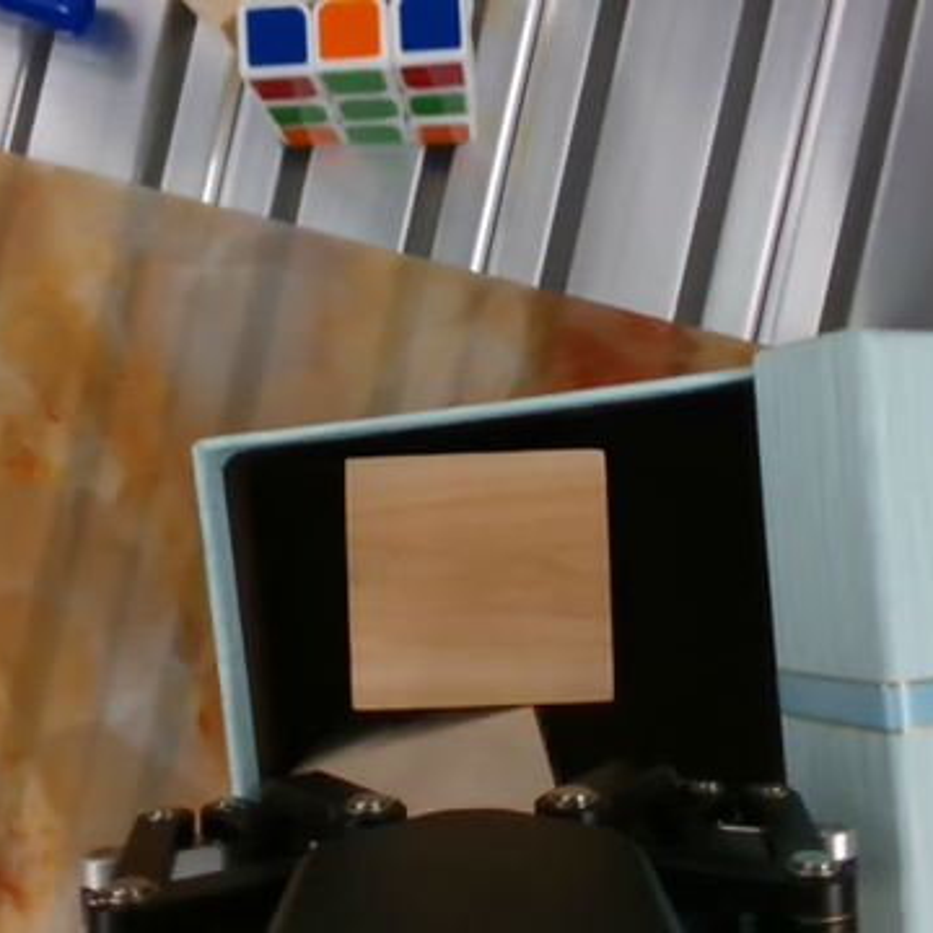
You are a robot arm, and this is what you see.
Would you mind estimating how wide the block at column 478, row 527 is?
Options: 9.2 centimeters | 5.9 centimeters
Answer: 5.9 centimeters
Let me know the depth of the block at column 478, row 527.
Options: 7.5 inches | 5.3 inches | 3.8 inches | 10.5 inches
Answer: 10.5 inches
